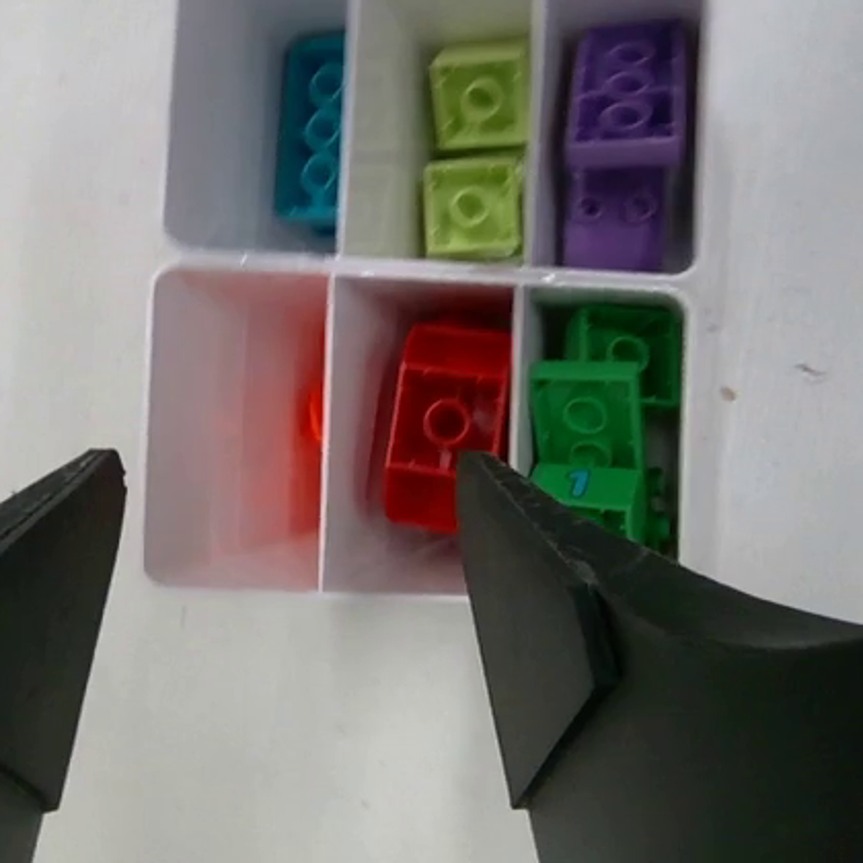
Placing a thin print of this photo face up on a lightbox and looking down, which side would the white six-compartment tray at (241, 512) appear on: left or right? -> left
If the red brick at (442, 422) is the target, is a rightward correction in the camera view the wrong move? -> no
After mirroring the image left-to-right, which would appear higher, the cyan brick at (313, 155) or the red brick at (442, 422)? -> the cyan brick
